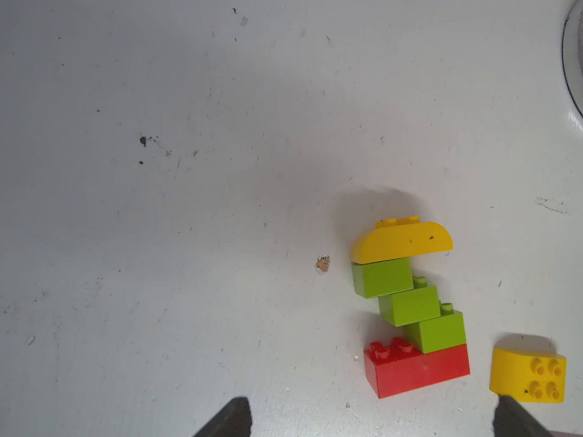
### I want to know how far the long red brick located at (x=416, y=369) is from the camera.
~0.162 m.

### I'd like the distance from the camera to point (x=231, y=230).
~0.203 m.

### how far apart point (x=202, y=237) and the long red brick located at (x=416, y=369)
~0.158 m.

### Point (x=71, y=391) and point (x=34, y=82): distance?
~0.169 m.

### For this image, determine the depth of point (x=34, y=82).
~0.212 m.

